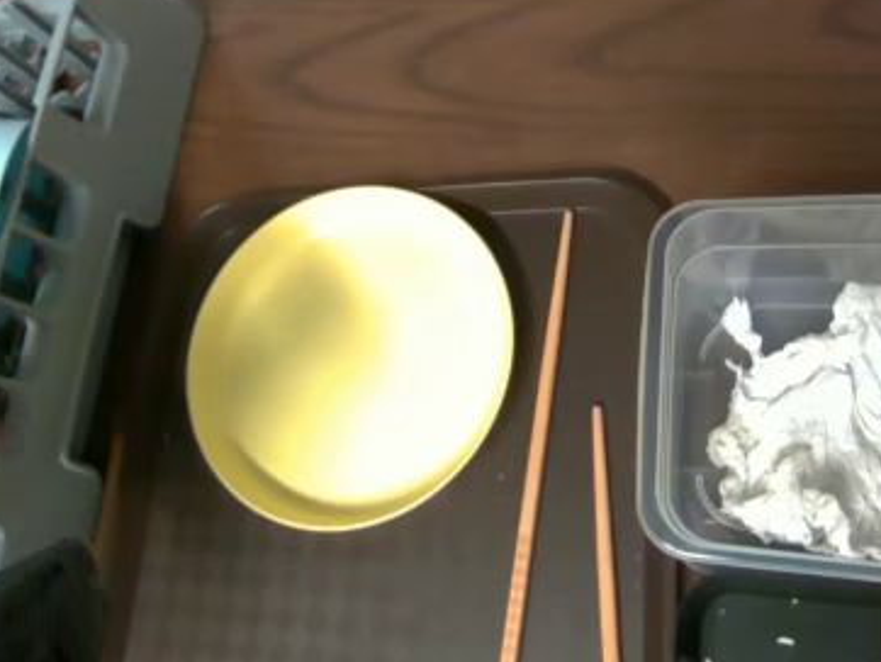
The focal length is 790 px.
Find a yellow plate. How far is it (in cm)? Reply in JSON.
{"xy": [354, 324], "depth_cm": 43.7}
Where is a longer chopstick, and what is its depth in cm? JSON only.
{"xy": [565, 244], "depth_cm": 41.4}
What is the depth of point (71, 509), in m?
0.431
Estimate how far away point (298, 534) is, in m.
0.410
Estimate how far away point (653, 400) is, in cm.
27.8
